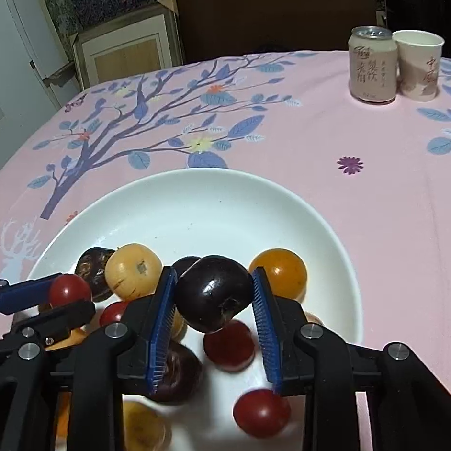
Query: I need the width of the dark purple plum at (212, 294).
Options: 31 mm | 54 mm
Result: 31 mm
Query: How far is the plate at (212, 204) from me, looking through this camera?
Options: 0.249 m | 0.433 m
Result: 0.249 m
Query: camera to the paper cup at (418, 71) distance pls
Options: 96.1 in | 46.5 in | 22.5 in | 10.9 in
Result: 10.9 in
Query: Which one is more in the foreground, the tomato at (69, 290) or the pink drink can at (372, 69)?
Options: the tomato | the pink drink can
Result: the tomato
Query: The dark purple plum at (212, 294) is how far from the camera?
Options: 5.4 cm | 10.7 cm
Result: 10.7 cm
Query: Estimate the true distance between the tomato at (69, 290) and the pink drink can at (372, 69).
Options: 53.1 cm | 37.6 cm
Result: 37.6 cm
